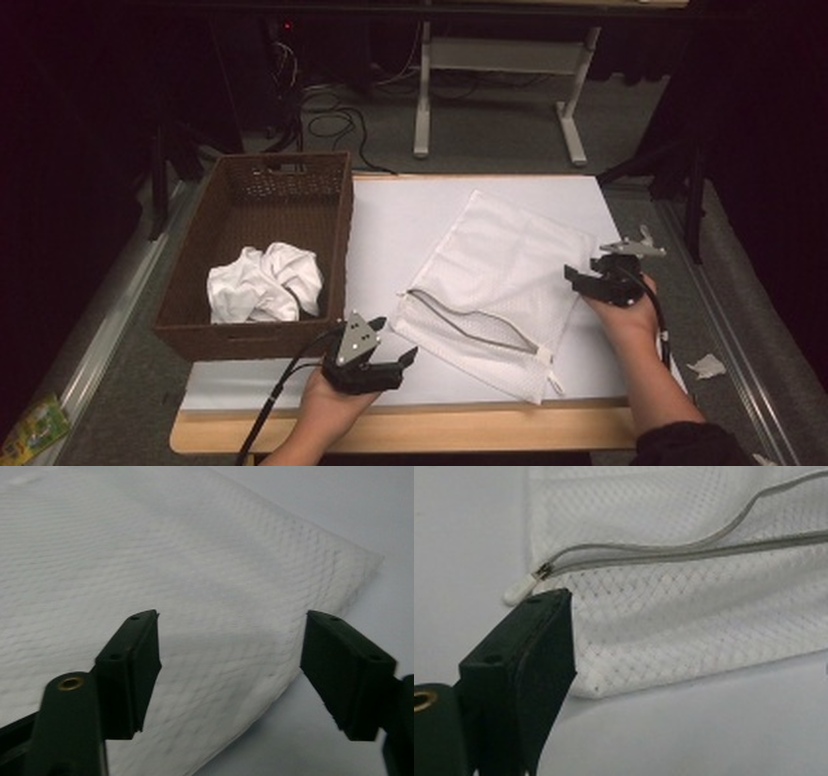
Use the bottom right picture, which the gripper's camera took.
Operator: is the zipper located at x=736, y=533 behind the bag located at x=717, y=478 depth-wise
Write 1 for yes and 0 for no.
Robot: 0
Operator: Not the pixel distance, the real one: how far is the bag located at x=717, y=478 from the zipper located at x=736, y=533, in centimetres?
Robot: Close to 7.1 cm.
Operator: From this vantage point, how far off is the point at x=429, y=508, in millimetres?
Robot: Roughly 279 mm from the viewpoint.
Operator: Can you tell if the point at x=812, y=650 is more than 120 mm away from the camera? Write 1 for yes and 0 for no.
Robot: 1
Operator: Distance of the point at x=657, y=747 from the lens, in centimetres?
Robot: 16.0 cm or so.
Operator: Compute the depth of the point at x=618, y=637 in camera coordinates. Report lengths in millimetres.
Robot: 193 mm or so.
